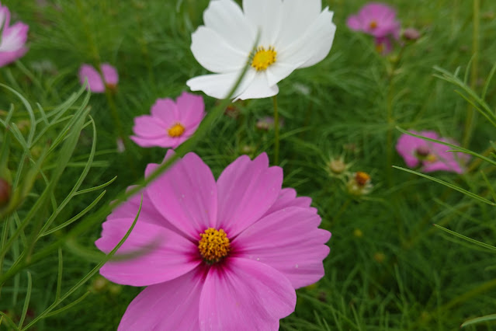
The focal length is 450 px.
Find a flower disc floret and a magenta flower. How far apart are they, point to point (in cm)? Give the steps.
Flower disc floret: pixel (213, 245), depth ≈ 17.3 cm
Magenta flower: pixel (214, 247), depth ≈ 17.3 cm
Difference in the image plane ≈ 0.1 cm
Depth difference = 17.3 − 17.3 = 0.0 cm
Straight-line distance = √(difference in the image plane² + depth difference²) = √(0.1² + 0.0²) = 0.1 cm
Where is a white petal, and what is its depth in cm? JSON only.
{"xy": [220, 84], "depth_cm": 18.8}
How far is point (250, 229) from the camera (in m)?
0.173
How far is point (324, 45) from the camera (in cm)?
17.3
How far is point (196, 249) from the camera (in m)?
0.176
